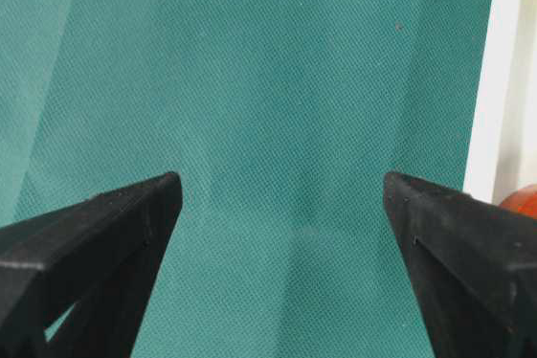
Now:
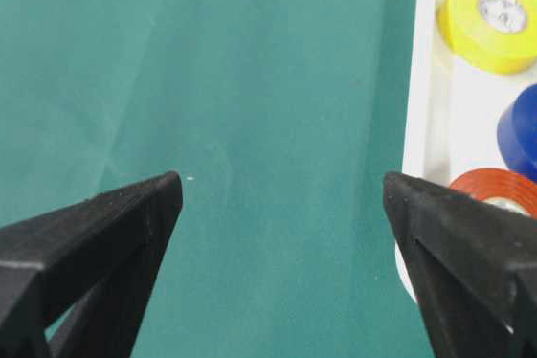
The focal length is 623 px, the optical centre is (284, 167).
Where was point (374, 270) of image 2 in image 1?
[404, 316]
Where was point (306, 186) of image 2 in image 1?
[318, 194]
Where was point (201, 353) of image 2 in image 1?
out of view
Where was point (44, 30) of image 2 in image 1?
out of view
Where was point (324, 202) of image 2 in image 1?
[342, 219]
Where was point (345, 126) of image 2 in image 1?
[376, 98]
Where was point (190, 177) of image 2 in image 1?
hidden
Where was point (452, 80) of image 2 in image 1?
[533, 21]
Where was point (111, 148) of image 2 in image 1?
[35, 145]
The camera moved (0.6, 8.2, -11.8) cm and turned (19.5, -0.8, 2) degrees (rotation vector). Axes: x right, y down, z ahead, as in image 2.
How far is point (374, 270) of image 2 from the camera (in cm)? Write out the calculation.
Same point in image 1: (404, 316)
Lens distortion: small
Without the rotation = (404, 316) rotated by (-19.5, 0.8, -2) degrees = (443, 566)
Parallax in y = 566 - 270 = 296 px
Pixels from centre = 566 - 167 = 399 px
Depth = (focal length * move down - pixels from centre * move ahead) / parallax = (623 * 8.2 - 399 * (-11.8)) / 296 = (5108.6 - (-4708.2)) / 296 = 9816.8 / 296 = 33.2 cm
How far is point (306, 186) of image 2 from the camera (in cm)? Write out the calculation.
Same point in image 1: (318, 194)
Lens distortion: small
Without the rotation = (318, 194) rotated by (-19.5, 0.8, -2) degrees = (335, 417)
Parallax in y = 417 - 186 = 231 px
Pixels from centre = 417 - 167 = 250 px
Depth = (focal length * move down - pixels from centre * move ahead) / parallax = (623 * 8.2 - 250 * (-11.8)) / 231 = (5108.6 - (-2950)) / 231 = 8058.6 / 231 = 34.9 cm
